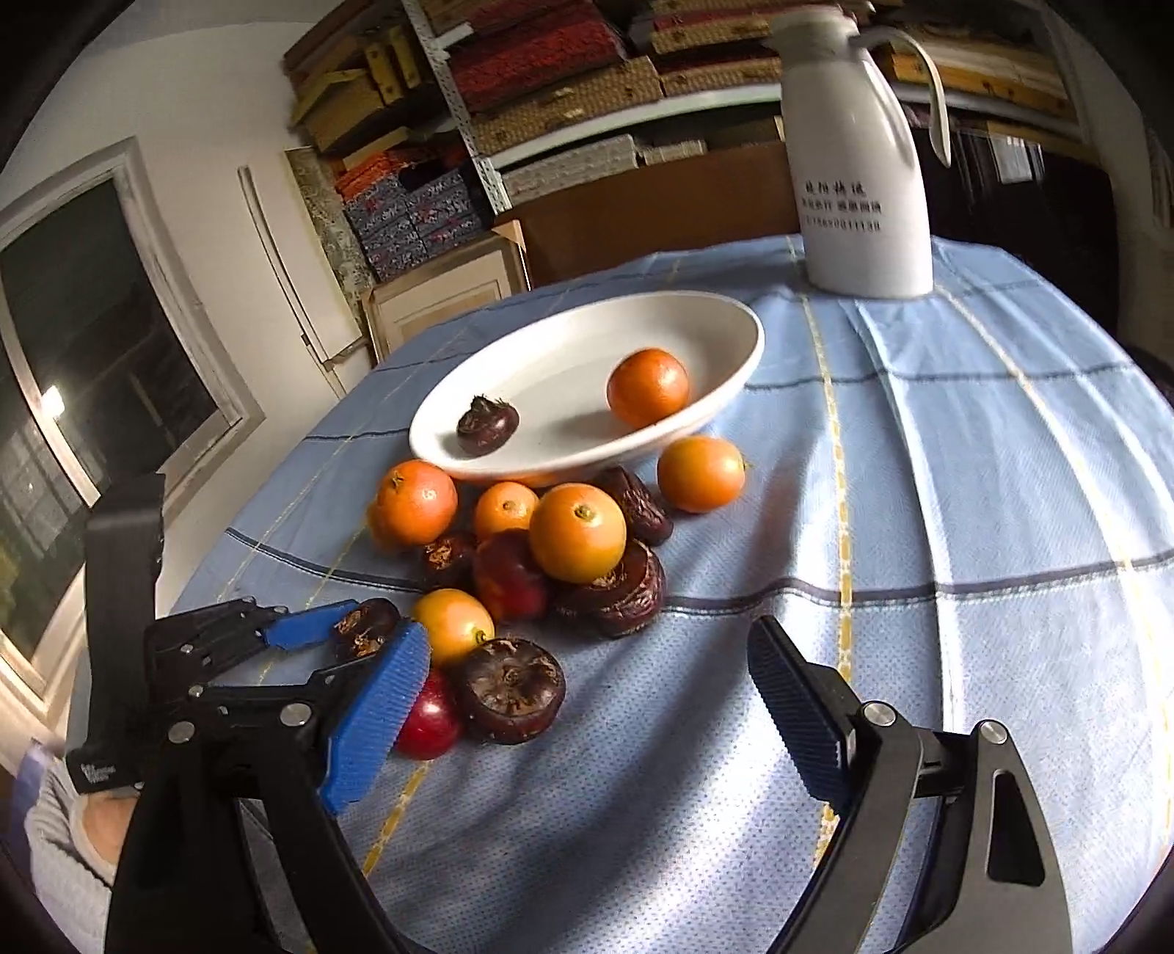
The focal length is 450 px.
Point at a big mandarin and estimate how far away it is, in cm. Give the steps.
Position in the image: (577, 525)
Endpoints: (562, 581), (593, 487)
Apparent span = √((593 - 562)² + (581 - 487)²) = 99 px
Actual span ≈ 3.6 cm
Depth = focal length × actual span / apparent span = 450 × 3.6 / 99 = 16.4 cm
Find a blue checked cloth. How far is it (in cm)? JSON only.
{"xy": [658, 787], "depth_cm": 12.3}
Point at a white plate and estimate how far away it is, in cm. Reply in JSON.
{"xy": [552, 369], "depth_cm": 37.8}
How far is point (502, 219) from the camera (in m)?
1.123
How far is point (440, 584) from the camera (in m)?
0.207
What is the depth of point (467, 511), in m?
0.275
